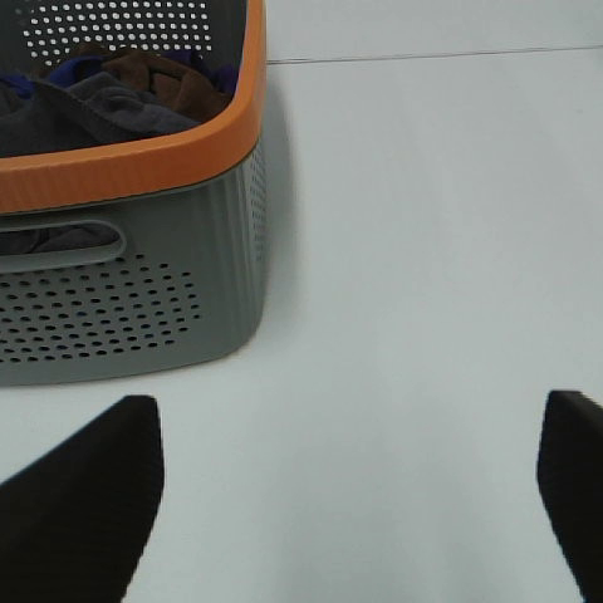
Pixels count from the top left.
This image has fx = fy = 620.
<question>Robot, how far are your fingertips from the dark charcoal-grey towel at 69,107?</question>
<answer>0.372 meters away.</answer>
